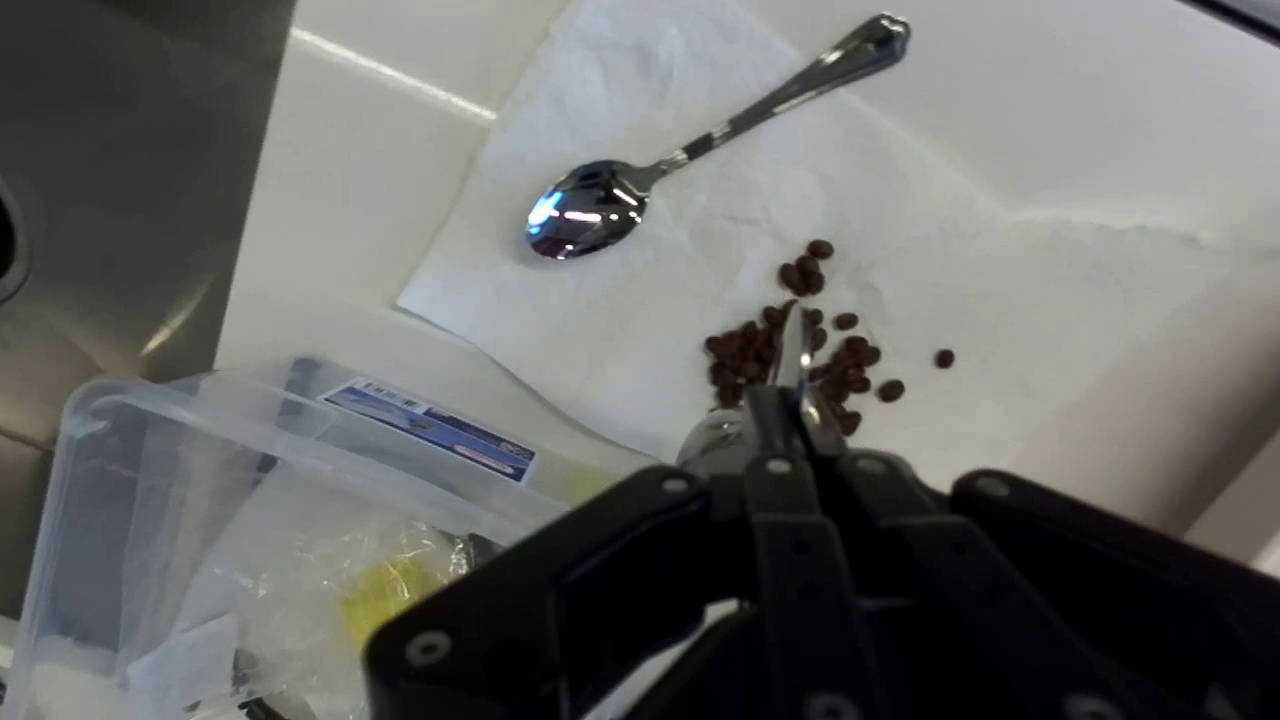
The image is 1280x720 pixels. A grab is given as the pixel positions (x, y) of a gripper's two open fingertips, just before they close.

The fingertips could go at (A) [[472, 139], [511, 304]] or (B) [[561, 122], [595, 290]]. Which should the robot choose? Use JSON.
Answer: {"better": "B", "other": "misses"}

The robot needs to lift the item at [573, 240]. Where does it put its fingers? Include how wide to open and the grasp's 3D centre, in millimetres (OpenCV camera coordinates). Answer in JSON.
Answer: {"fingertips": [[555, 130], [611, 283]], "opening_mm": 66, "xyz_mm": [-25, -64, 305]}

